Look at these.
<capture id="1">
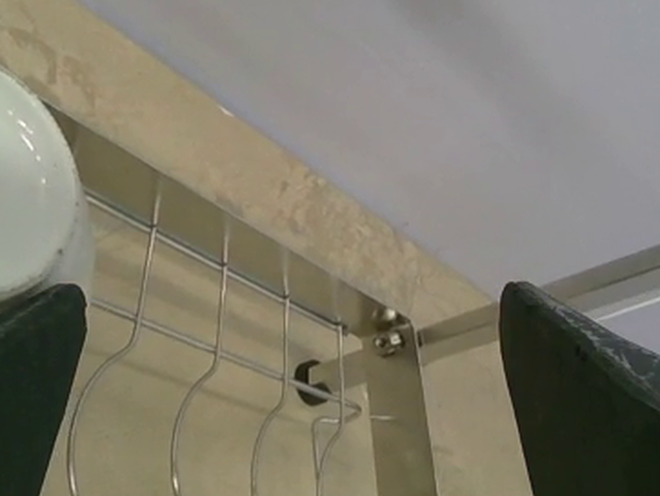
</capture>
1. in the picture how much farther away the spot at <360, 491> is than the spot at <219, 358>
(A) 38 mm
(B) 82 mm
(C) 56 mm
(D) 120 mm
(C)
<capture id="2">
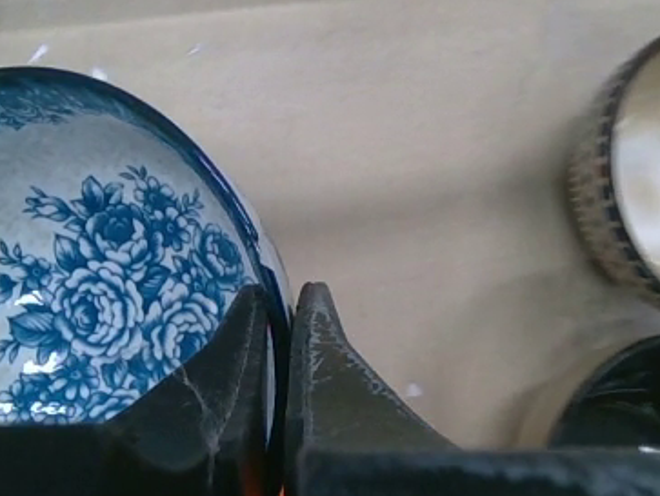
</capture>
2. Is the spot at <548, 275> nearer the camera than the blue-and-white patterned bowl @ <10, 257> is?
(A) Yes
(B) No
(B)
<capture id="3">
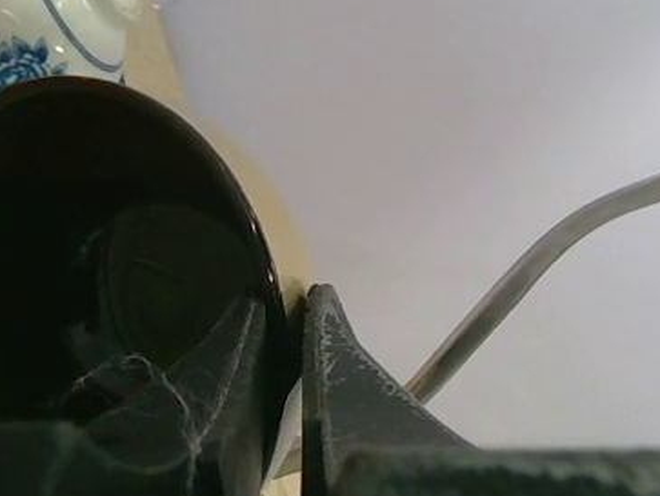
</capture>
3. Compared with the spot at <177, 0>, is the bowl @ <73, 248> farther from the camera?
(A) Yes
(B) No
(B)
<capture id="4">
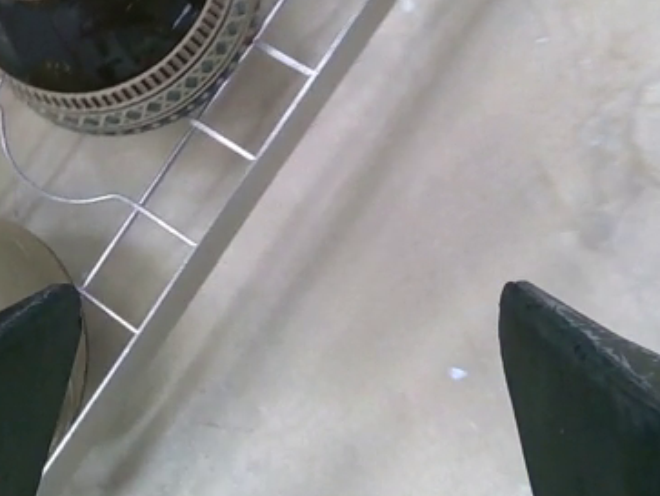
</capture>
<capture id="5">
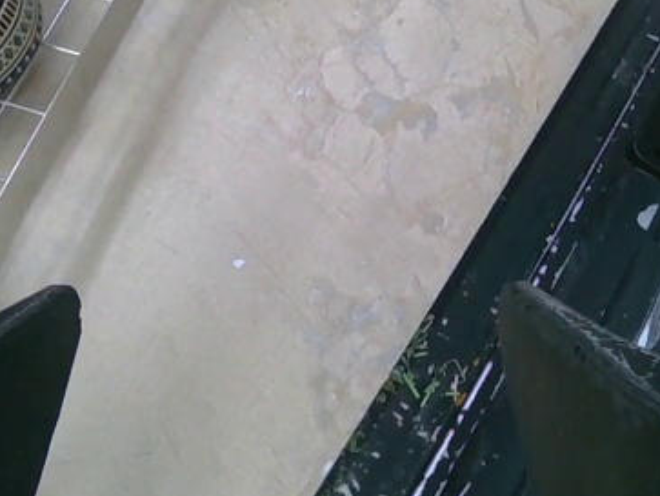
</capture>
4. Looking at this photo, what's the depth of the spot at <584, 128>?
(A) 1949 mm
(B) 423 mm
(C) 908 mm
(B)
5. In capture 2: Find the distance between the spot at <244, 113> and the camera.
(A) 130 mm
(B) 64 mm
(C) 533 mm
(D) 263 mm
(D)
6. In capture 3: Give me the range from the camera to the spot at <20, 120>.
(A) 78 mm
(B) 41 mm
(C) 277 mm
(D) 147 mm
(D)
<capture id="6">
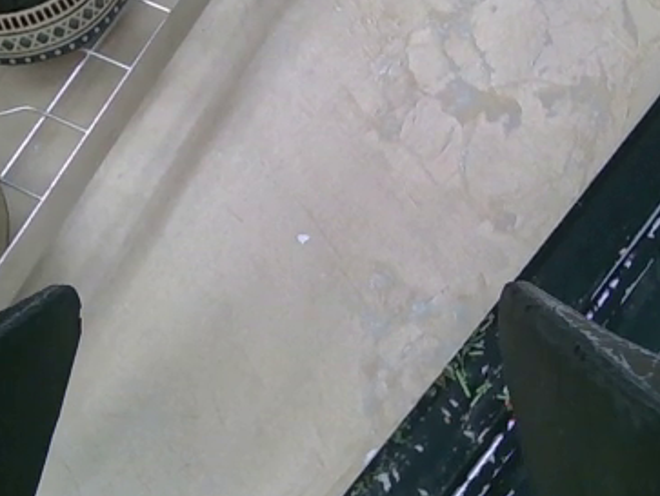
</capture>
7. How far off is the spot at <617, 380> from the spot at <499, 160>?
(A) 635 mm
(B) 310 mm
(B)
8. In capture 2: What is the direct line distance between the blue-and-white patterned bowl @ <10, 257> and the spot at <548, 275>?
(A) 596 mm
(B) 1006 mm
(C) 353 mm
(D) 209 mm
(D)
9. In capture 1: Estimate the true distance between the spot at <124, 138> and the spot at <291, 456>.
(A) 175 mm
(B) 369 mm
(A)
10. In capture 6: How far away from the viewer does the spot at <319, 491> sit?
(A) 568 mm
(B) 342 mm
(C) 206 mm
(B)
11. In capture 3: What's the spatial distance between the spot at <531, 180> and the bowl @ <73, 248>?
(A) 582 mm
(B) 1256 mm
(A)
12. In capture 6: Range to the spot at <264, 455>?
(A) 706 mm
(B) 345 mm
(B)
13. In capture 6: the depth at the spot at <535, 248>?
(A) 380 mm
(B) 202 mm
(A)
